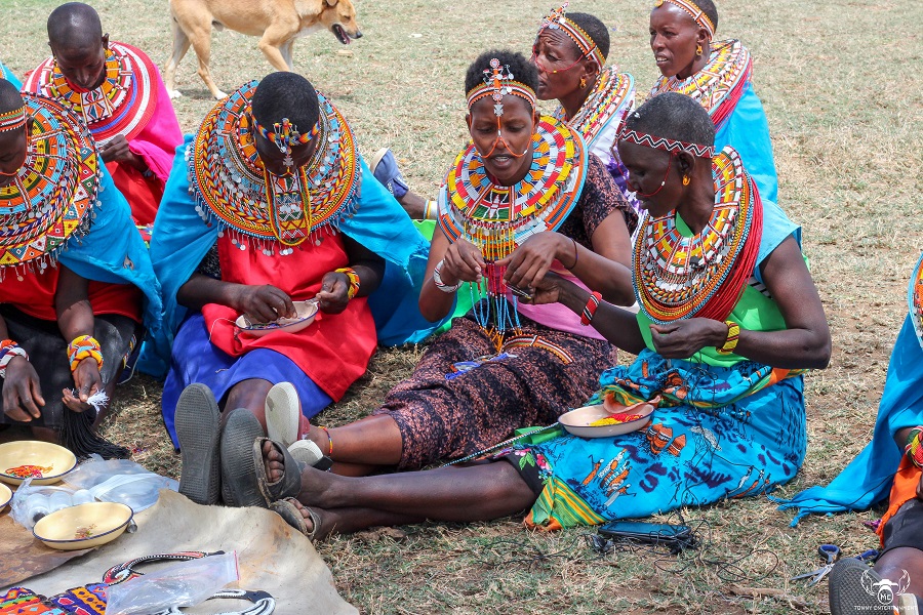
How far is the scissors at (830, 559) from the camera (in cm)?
312.5
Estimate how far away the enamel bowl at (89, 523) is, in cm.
334.6
